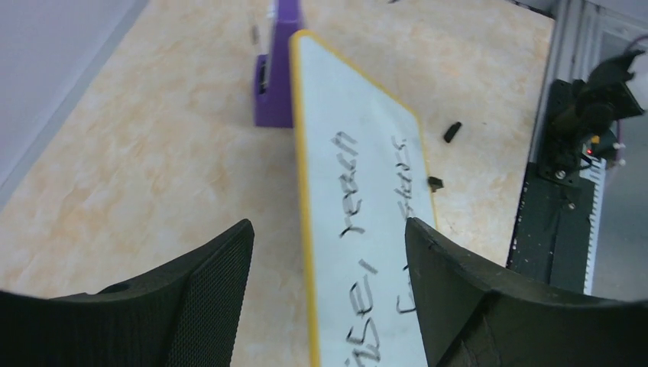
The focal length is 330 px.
Q1. Moving forward 8 centimeters along where it's aimed, does the hand stay short of the whiteboard at pixel (x=361, y=160)?
A1. Yes.

